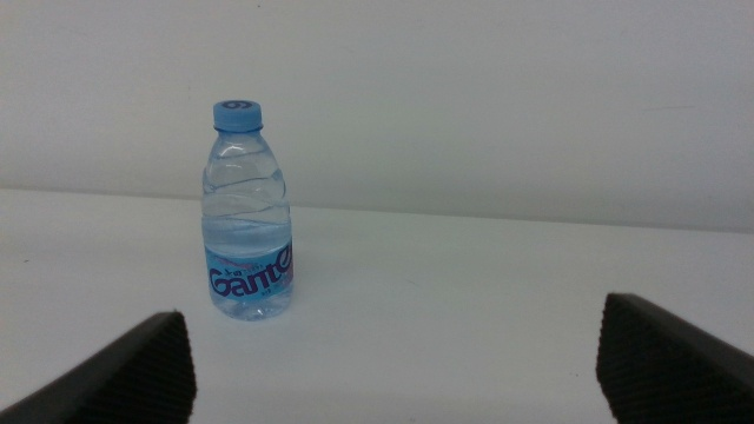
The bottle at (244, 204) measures sixty-three millimetres across.
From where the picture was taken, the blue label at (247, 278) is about four hundred ten millimetres away.
